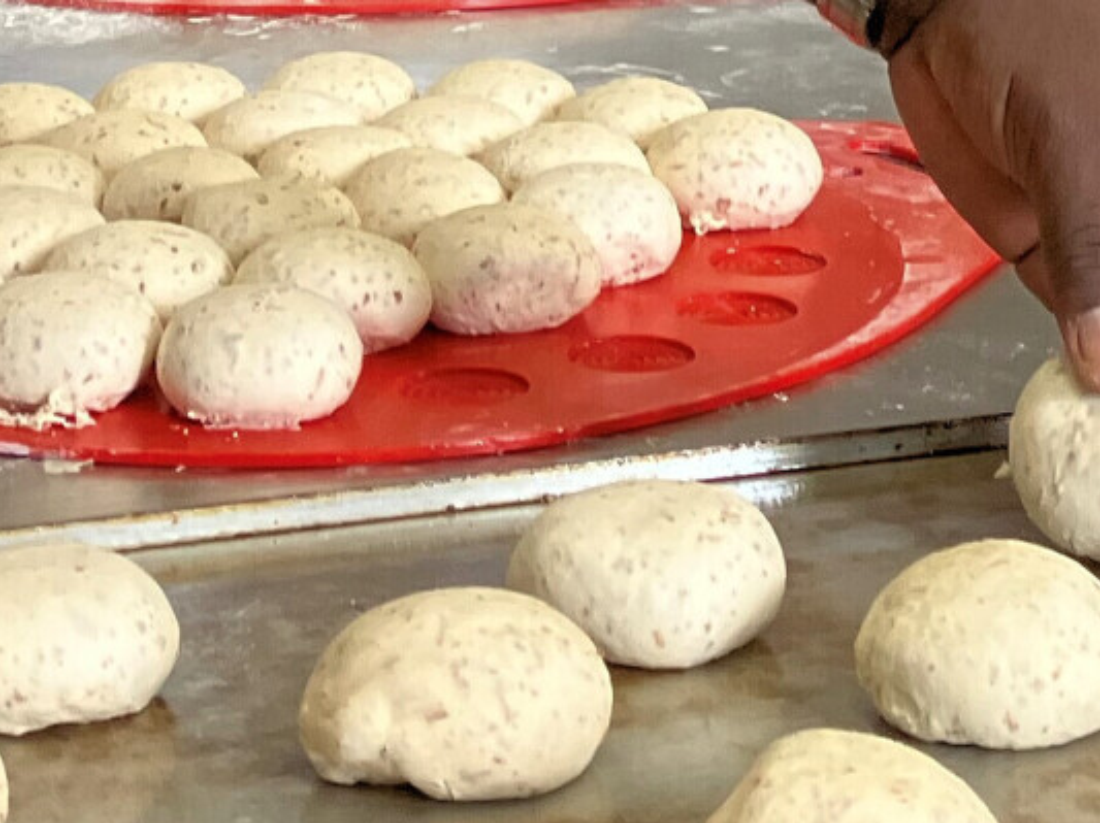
Checking: how far is the dough ball @ 459,696 from my camera right now?
a) 879 mm b) 481 mm
a) 879 mm
Tell me the distance between pixel 1092,679 and the dough ball @ 459,696.
a) 81 mm b) 152 mm
b) 152 mm
In terms of depth, which comes first from the camera: pixel 5,652 or pixel 471,331?
a) pixel 5,652 b) pixel 471,331
a) pixel 5,652
